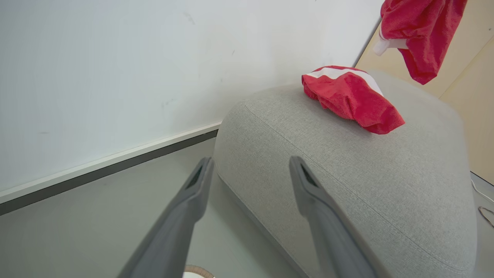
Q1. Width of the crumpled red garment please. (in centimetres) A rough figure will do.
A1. About 10 centimetres.

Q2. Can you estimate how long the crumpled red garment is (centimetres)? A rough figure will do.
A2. About 23 centimetres.

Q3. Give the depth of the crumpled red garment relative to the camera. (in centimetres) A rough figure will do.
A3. About 37 centimetres.

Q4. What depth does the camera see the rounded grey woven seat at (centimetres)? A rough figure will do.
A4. About 33 centimetres.

